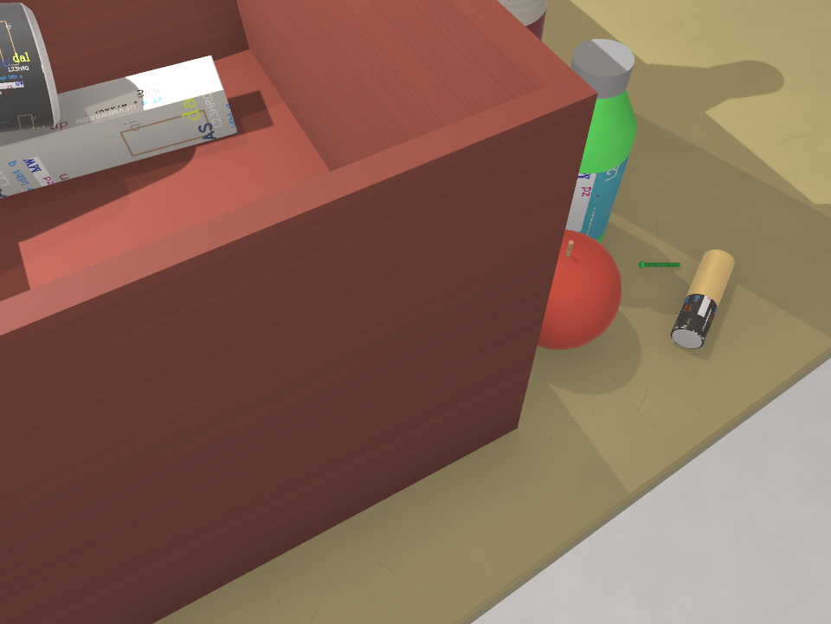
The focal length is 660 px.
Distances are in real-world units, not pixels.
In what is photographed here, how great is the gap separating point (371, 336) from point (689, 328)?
0.229 meters

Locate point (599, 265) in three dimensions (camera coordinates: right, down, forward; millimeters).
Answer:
(96, -24, 346)

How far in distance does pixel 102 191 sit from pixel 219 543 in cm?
29.4

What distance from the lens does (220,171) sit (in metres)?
0.473

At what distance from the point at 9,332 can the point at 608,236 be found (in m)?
0.366

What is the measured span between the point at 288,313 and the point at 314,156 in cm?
31.8

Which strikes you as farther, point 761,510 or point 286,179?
point 761,510

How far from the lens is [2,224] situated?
17.74 inches

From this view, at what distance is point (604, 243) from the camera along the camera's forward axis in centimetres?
43.0

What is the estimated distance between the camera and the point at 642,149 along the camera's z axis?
1.563 ft

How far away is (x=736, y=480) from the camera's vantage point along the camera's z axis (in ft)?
3.748

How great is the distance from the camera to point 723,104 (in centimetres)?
50.0

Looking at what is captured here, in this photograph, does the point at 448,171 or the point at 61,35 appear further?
the point at 61,35

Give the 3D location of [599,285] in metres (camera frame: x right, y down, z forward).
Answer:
(0.095, -0.014, 0.342)

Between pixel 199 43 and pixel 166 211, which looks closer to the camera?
pixel 166 211

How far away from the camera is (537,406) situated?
0.367 metres

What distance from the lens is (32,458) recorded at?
176 millimetres
